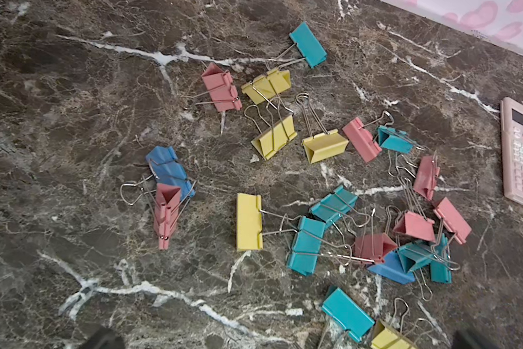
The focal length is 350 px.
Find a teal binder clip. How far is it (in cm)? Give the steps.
Position in the image: (341, 309)
Edge pixels: (327, 296), (367, 332)
Size in pixels = √((367 - 327)² + (332 - 296)²) = 54 px
True size ≈ 5.2 cm
Distance = focal length × true size / size in pixels = 350 × 5.2 / 54 = 33.7 cm
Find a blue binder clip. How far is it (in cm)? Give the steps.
Position in the image: (338, 204)
Edge pixels: (318, 218), (352, 193)
Size in pixels = √((352 - 318)² + (218 - 193)²) = 42 px
True size ≈ 4.8 cm
Distance = focal length × true size / size in pixels = 350 × 4.8 / 42 = 40.0 cm
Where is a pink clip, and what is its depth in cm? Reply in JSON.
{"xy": [448, 212], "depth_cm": 43.3}
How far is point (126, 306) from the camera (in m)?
0.291
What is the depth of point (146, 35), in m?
0.382
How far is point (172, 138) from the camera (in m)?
0.354
